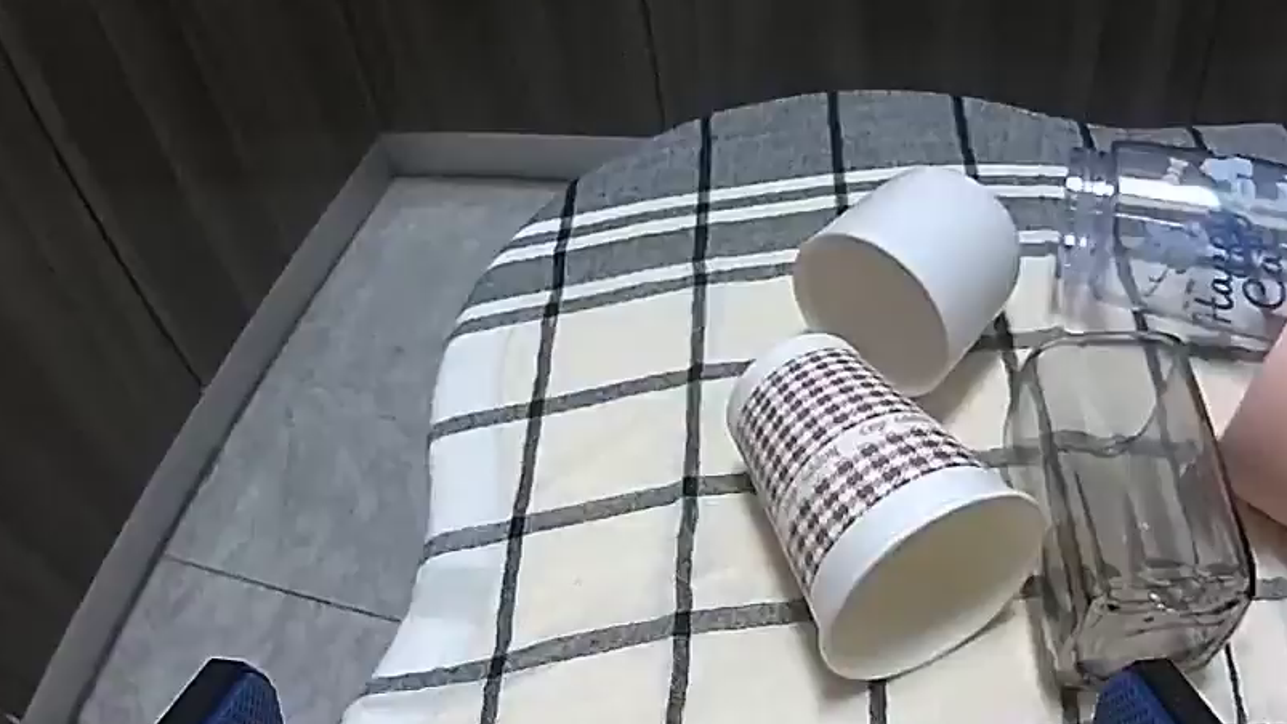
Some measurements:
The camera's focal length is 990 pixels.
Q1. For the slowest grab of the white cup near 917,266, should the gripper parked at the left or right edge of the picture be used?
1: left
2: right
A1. 1

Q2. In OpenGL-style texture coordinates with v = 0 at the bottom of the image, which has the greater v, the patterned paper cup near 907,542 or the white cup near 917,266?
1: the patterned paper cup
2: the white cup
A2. 2

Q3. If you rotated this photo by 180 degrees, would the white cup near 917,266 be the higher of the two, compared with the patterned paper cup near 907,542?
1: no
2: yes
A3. 1

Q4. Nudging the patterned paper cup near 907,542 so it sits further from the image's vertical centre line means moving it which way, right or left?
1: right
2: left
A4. 1

